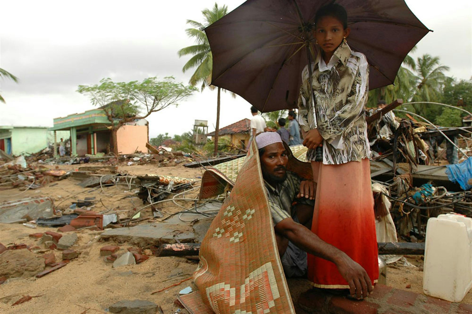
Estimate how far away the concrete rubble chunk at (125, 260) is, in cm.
333.2
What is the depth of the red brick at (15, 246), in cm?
370.9
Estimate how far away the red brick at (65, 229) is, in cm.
471.1
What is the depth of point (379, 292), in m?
2.068
